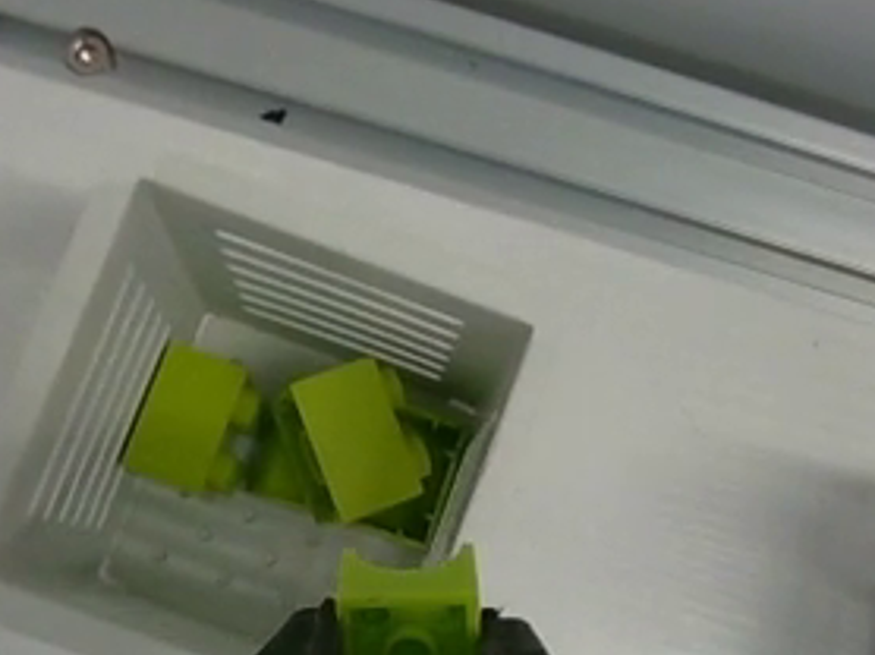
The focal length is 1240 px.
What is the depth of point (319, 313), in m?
0.274
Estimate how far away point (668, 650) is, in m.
0.321
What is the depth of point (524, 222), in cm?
32.7
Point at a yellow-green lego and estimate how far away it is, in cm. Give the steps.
Location: (410, 625)
Edge pixels: (345, 634), (480, 630)
Apparent size = √((480 − 345)² + (634 − 630)²) = 135 px
Actual size ≈ 1.6 cm
Distance = focal length × actual size / apparent size = 1240 × 1.6 / 135 = 14.7 cm
